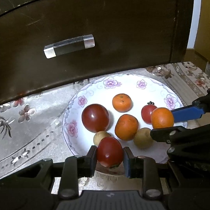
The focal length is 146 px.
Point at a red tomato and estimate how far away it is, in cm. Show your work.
Position in the image: (110, 152)
Edges: (110, 136), (110, 167)
Size in the image = 167 - 136 = 31 px
Real size ≈ 3.3 cm
Depth = focal length × real size / size in the image = 146 × 3.3 / 31 = 15.5 cm
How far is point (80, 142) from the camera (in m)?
0.200
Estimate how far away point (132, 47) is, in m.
0.273
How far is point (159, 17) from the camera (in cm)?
23.1
